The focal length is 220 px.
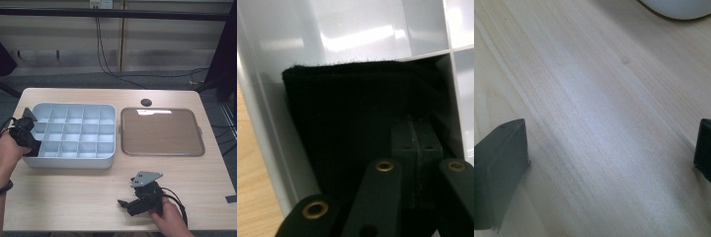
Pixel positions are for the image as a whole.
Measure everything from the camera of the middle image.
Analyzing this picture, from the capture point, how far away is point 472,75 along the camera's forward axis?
0.126m

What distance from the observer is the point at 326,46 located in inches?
4.95

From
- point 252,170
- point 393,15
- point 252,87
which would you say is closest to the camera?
point 252,87

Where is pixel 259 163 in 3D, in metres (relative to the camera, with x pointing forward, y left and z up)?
(0.141, 0.058, -0.028)

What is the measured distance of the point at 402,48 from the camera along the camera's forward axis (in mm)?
124

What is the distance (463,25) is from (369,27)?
0.188 feet

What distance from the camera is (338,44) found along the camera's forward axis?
12.5cm

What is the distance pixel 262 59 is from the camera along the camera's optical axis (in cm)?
6.5

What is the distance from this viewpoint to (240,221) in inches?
5.83

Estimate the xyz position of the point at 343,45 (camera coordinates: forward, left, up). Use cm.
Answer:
(12.5, 0.7, 4.2)

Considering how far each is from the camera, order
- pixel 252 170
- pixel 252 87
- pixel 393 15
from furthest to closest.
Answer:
pixel 252 170 → pixel 393 15 → pixel 252 87

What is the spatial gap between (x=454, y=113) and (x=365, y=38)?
70mm

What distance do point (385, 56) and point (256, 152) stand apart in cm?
9.7

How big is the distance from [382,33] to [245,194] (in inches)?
5.12

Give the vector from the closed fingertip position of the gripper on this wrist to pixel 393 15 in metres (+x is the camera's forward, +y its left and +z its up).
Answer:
(0.011, 0.004, 0.067)

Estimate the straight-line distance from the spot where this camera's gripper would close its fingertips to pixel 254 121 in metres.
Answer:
0.075

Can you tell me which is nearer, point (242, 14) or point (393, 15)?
point (242, 14)

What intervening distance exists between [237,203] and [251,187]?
1.4 cm

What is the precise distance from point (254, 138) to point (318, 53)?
64mm

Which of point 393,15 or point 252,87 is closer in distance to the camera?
point 252,87

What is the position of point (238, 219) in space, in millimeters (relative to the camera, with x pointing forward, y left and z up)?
(148, 73, -65)

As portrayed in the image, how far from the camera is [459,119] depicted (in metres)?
0.077

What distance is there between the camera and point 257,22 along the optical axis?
67mm

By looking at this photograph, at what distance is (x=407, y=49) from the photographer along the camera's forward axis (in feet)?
0.408

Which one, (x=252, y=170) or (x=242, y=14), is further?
(x=252, y=170)

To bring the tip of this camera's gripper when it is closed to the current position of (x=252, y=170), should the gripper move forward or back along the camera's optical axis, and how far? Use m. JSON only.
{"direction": "forward", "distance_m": 0.031}
